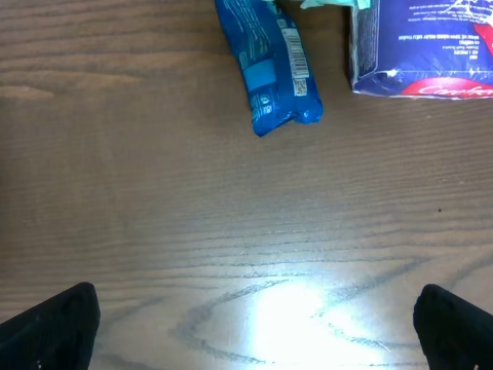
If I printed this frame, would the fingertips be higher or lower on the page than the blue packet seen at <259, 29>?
lower

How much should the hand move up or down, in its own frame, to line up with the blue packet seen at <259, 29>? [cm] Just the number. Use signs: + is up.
6.8

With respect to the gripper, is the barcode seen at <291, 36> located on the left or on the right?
right

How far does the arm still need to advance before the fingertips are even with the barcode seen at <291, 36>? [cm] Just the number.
18.4

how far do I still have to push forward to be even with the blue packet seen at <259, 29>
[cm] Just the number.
18.7

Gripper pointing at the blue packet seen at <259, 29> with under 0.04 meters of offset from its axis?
no

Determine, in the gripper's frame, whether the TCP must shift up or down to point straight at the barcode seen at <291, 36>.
up

